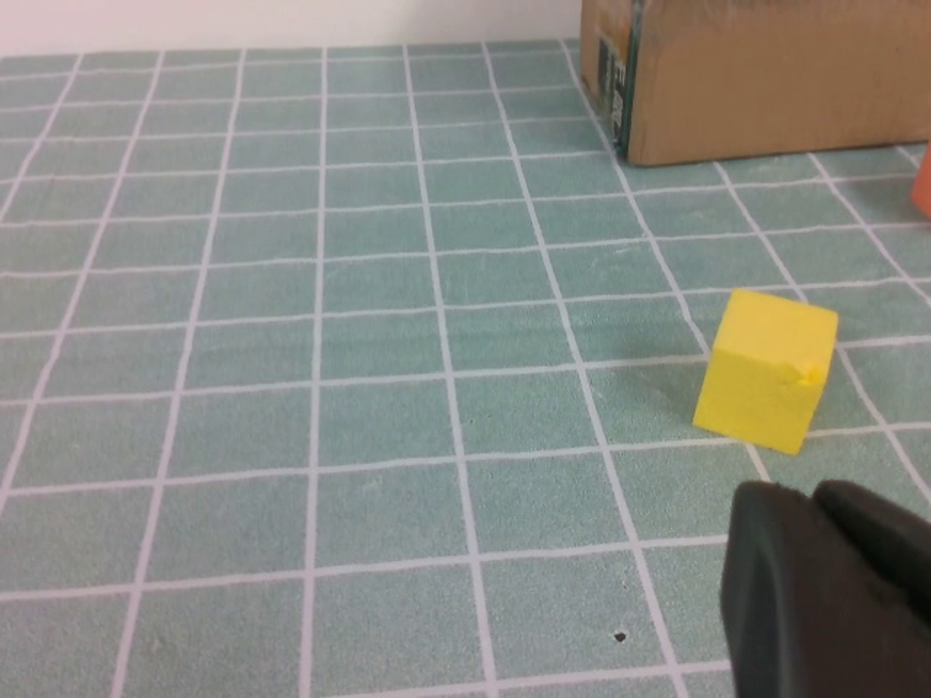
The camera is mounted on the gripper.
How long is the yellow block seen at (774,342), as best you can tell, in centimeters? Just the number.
4.9
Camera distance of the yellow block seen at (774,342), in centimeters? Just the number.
28.1
